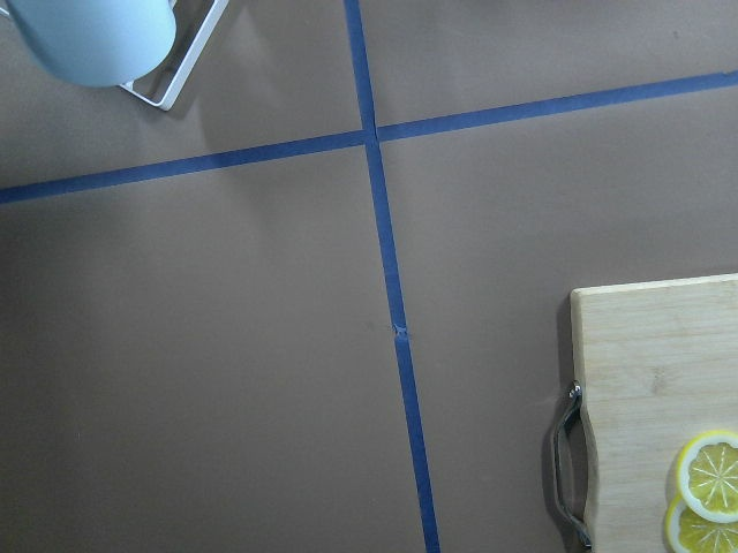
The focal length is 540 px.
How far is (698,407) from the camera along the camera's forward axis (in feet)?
1.140

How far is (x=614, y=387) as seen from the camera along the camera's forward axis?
352 mm

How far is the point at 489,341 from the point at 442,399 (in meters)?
0.052

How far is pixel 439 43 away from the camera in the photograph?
35.5cm

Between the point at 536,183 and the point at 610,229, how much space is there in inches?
2.30

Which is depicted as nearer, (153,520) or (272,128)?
(272,128)

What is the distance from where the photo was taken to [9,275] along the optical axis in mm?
380

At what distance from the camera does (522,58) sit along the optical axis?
0.354m

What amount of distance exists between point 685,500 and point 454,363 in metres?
0.166

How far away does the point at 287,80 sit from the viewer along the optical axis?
361mm

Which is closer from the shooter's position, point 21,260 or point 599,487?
point 599,487

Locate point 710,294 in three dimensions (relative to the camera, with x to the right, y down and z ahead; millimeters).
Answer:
(220, 9, 345)

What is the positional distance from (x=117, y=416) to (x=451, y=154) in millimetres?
300

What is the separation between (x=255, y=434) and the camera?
0.382m

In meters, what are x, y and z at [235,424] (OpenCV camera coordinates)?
(-0.095, 0.103, 0.382)

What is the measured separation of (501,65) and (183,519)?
388 mm

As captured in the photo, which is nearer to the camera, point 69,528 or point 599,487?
point 599,487

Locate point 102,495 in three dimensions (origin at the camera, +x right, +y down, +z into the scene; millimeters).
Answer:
(-195, 158, 391)

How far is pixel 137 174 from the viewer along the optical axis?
14.59 inches

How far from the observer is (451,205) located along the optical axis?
363 mm

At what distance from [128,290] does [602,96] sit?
0.349 metres
